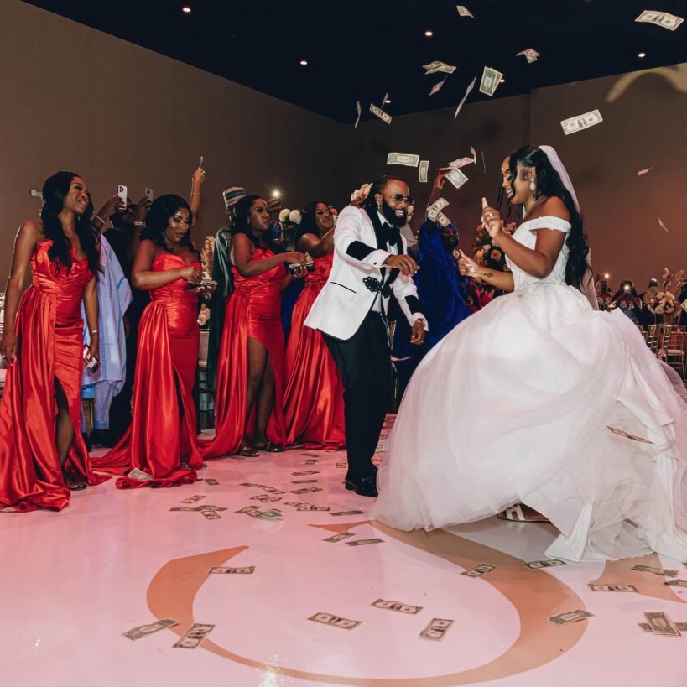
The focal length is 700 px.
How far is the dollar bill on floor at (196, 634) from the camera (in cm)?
188.6
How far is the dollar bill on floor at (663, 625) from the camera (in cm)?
199.4
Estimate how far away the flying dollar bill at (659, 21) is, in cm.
360.2
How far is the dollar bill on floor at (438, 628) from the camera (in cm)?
196.4
